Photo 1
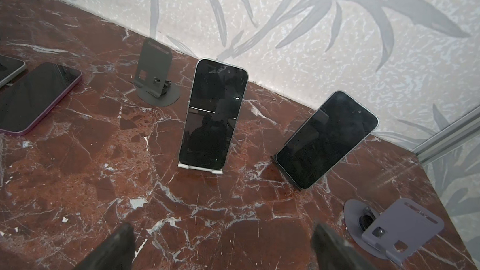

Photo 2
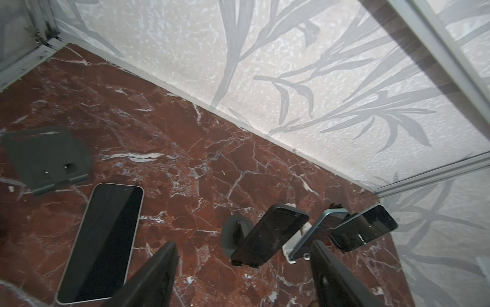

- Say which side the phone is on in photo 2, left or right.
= left
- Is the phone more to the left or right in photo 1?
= right
